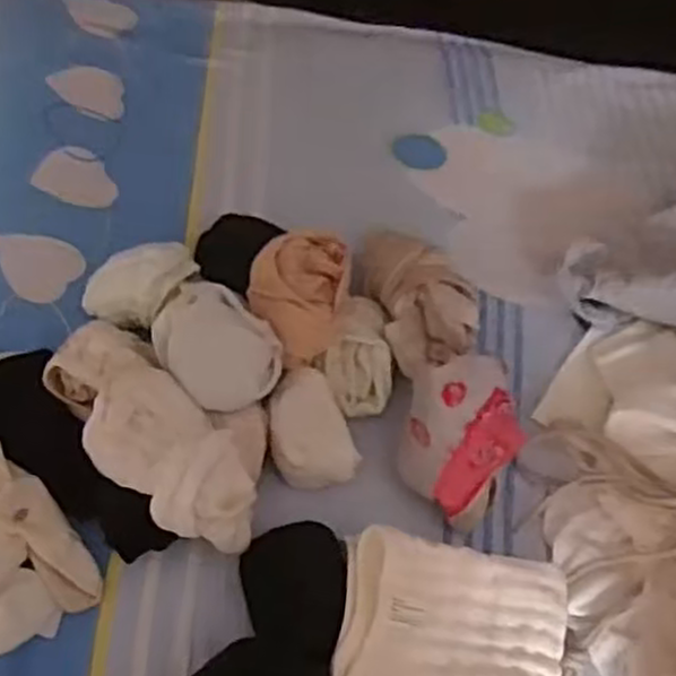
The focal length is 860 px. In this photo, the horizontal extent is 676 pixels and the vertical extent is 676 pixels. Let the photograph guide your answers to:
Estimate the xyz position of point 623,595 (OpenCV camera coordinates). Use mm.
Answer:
(169, 159, 554)

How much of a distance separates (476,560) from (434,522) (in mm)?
51

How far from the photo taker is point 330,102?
0.76 meters

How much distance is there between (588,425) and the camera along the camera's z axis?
620mm

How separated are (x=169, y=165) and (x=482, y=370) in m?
0.30

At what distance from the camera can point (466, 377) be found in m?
0.55

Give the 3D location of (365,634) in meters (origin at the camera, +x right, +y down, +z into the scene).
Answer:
(0.015, 0.167, 0.481)

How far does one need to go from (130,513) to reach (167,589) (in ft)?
0.17

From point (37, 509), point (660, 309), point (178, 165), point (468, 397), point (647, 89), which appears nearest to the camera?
point (37, 509)

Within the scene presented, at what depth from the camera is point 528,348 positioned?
65.9 cm

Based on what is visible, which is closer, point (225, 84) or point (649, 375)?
point (649, 375)

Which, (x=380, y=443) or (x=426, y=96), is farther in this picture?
(x=426, y=96)

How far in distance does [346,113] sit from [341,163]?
0.06m

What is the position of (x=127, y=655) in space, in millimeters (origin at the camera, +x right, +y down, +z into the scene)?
(-122, 186, 475)

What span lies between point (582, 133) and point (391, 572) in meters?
0.47

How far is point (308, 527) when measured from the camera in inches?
20.80

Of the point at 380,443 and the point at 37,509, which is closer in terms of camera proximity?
the point at 37,509

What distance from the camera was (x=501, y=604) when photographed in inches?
20.55

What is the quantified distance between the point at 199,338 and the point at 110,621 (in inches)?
6.98

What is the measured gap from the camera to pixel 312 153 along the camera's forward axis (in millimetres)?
727

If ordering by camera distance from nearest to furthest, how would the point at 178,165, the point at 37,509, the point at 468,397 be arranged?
1. the point at 37,509
2. the point at 468,397
3. the point at 178,165

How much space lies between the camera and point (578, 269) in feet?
2.20

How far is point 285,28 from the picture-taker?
805mm
